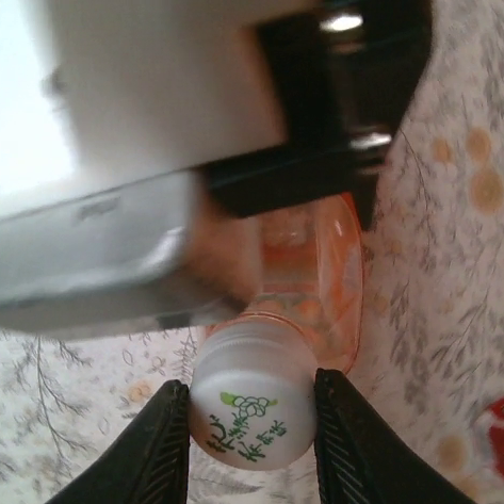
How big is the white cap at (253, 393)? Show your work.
Physical span ≈ 3.2 cm
Endpoints: (252, 469), (254, 319)
Span in pixels = √((254 - 252)² + (469 - 319)²) = 150 px
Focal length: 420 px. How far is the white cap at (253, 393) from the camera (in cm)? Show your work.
Distance = focal length · physical span / span in pixels = 420 · 3.2 / 150 = 9.0 cm
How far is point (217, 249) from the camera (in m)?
0.048
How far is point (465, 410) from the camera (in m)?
0.339
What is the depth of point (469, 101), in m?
0.350
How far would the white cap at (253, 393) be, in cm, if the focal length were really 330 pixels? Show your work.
Distance = focal length · physical span / span in pixels = 330 · 3.2 / 150 = 7.0 cm
